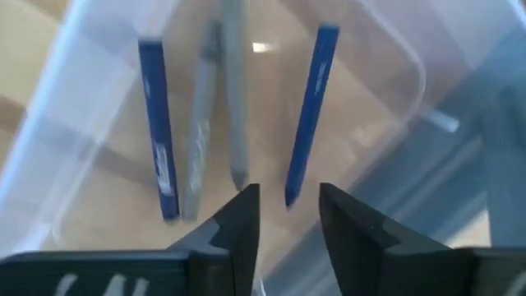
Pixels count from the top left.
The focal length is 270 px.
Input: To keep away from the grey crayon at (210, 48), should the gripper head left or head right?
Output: right
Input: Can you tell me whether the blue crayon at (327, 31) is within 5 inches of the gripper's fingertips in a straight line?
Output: yes
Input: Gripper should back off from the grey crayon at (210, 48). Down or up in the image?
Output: down
